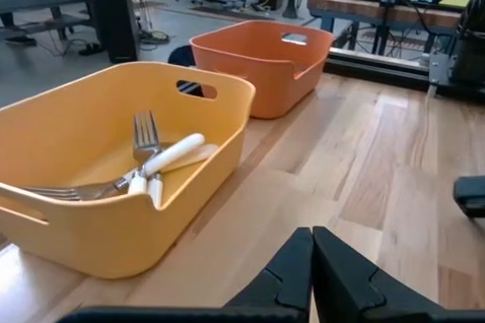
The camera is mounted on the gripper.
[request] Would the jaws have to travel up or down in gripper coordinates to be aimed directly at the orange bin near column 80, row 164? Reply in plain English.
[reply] It's down in the gripper's frame.
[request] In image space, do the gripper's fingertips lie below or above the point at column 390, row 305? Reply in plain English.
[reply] The gripper's fingertips appear above the point at column 390, row 305 in the image.
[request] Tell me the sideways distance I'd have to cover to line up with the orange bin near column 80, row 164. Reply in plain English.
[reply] It comes to 19.4 centimeters to the left.
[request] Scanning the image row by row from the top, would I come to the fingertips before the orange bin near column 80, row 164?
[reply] No.
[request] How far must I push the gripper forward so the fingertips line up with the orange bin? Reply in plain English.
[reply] Roughly 18.5 centimeters ahead of the tips.
